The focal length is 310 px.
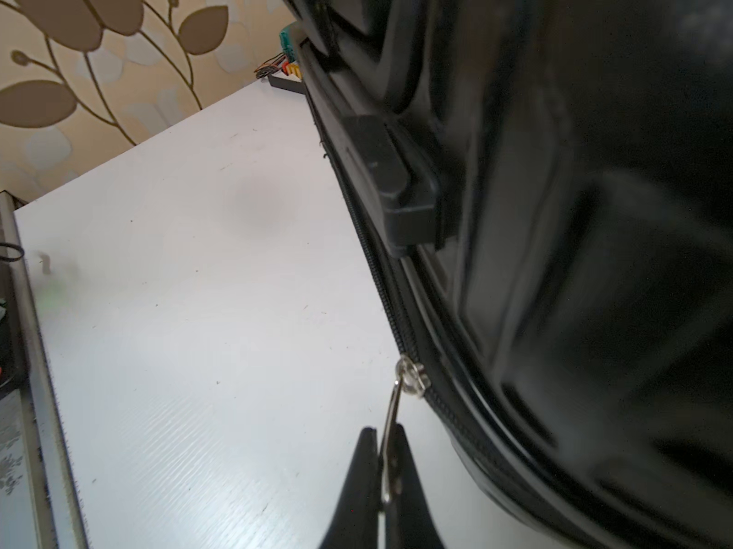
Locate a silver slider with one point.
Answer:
(410, 375)

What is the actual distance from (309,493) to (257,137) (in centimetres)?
43.8

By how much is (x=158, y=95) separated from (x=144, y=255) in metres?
0.38

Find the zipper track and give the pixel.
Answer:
[378,280]

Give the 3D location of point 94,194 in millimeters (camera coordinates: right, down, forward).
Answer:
(-388, -107, 441)

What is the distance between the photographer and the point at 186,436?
21.7cm

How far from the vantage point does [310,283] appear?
27.8 cm

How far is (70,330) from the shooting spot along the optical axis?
0.974 ft

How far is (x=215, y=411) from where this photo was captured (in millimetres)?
224

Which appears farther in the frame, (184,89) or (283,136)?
(184,89)

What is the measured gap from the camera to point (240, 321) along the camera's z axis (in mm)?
267

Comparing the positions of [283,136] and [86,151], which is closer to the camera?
[283,136]

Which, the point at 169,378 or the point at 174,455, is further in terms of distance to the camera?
the point at 169,378

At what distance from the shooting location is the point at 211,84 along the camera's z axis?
60.2 cm

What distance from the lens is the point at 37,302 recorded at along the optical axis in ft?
1.07

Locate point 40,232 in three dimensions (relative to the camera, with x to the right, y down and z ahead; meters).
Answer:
(-0.428, -0.052, 0.408)

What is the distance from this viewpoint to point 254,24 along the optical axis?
0.60 meters

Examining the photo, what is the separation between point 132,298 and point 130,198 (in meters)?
0.19

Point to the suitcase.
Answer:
[595,285]

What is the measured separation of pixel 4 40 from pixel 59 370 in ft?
1.49
